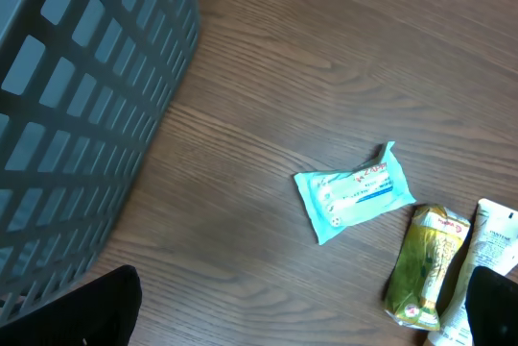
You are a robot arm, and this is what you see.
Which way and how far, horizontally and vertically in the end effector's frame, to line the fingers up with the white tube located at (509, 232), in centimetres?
right by 24.5 cm and down by 14.6 cm
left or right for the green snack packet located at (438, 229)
right
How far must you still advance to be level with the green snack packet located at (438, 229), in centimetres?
21.0 cm
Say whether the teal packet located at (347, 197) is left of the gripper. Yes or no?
no
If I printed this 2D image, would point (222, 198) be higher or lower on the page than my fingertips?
higher
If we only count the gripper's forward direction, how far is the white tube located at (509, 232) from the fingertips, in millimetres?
222 mm
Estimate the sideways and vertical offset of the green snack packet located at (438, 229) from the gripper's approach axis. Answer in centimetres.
right by 15.4 cm and down by 13.3 cm
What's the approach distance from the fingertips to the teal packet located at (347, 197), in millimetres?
232 mm
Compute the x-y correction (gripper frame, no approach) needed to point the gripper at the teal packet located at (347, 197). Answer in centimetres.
right by 5.5 cm and down by 10.6 cm
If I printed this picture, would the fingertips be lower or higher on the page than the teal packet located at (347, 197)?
lower
